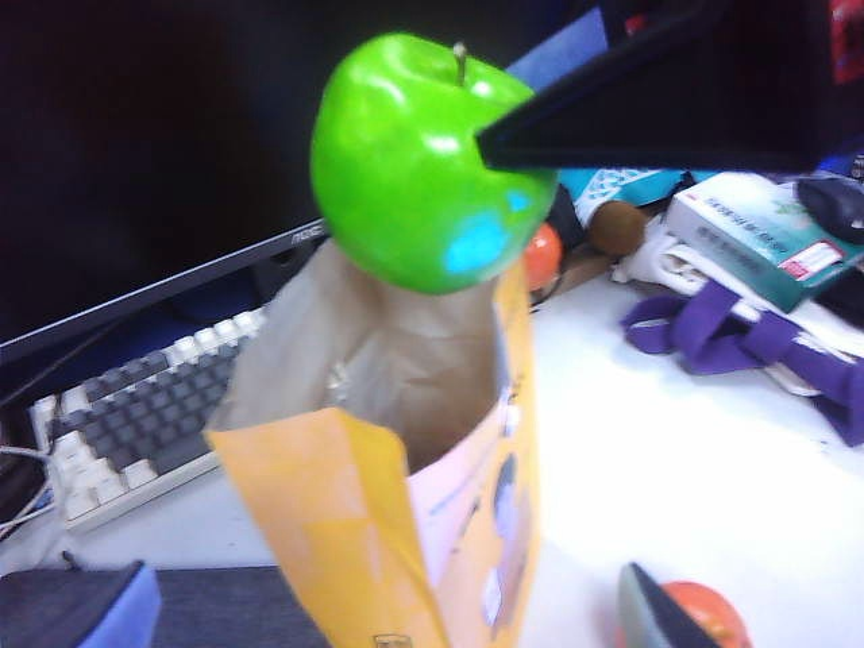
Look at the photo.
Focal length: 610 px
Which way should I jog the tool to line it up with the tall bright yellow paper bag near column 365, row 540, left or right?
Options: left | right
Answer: left
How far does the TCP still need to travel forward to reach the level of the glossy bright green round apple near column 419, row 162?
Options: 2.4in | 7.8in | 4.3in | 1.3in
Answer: 4.3in
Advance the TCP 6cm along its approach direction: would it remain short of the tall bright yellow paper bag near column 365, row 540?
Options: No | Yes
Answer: Yes
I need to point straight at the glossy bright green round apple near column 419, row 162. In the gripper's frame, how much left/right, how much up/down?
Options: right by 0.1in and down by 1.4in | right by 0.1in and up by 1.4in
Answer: right by 0.1in and up by 1.4in
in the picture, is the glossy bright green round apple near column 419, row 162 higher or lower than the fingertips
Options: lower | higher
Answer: higher
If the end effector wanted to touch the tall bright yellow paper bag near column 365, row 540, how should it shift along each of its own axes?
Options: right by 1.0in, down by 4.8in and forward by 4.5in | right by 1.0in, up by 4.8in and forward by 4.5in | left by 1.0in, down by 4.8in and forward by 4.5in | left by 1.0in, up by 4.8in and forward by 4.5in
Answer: left by 1.0in, down by 4.8in and forward by 4.5in
